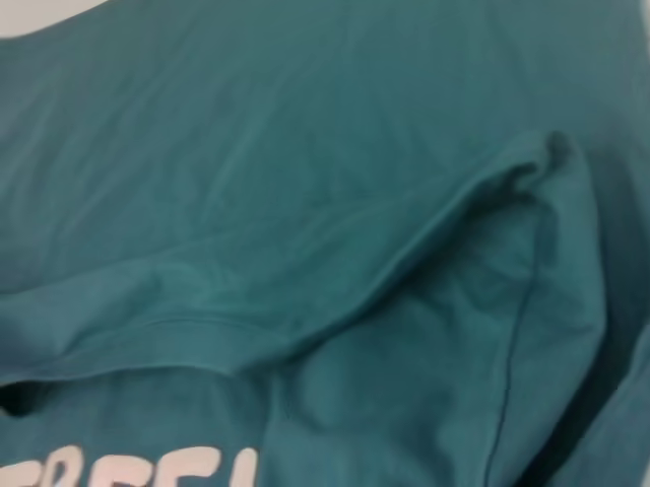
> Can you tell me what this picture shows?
It shows a close-up of a rumpled teal garment, folded over on itself, with pale lettering partly visible near the bottom.
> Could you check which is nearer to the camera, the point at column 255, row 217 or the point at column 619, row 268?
the point at column 619, row 268
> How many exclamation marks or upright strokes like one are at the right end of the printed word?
There is one.
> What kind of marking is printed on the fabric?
Pale, rounded lettering
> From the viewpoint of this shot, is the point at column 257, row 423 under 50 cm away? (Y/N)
Y
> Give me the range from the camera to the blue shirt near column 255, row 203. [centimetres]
34.1 cm
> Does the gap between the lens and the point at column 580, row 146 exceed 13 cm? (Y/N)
Y
